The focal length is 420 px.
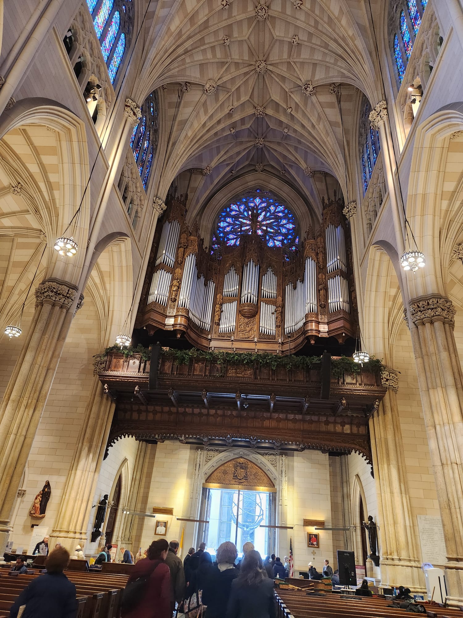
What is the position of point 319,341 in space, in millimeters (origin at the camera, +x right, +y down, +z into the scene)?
(3437, 1267, 16578)

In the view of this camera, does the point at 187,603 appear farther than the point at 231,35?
No

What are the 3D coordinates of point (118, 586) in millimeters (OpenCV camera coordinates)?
(-1559, 3826, 5816)

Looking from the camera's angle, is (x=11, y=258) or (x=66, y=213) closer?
(x=66, y=213)

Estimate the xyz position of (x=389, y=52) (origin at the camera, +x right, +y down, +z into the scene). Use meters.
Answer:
(5.31, -8.61, 14.16)

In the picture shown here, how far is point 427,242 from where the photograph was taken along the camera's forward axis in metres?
10.9

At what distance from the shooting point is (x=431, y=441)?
888cm

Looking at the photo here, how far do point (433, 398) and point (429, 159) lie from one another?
229 inches

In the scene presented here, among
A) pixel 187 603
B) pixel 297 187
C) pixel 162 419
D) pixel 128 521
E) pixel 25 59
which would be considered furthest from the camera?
pixel 297 187

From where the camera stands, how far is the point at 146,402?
1418 cm

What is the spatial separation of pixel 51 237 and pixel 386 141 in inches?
405

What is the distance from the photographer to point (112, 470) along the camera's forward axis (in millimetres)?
15883

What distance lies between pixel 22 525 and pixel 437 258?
14469 millimetres

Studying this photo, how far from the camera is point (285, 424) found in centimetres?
1391

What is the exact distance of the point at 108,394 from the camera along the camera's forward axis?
13.9m

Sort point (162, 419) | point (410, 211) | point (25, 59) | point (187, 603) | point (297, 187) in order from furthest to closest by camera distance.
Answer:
1. point (297, 187)
2. point (162, 419)
3. point (410, 211)
4. point (25, 59)
5. point (187, 603)

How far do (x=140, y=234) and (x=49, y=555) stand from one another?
46.6ft

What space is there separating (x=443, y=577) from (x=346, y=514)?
283 inches

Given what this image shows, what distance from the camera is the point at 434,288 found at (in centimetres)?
1038

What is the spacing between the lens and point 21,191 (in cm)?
1241

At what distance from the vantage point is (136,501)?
58.6 feet

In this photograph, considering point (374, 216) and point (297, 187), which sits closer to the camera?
point (374, 216)

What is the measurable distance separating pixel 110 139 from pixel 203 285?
7.30 metres
